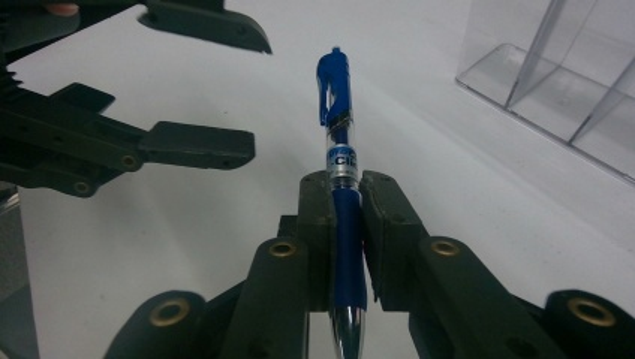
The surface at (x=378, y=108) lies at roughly 0.228 m from the camera.
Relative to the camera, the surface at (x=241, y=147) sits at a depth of 0.136 m.
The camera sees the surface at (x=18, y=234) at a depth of 0.219 m.
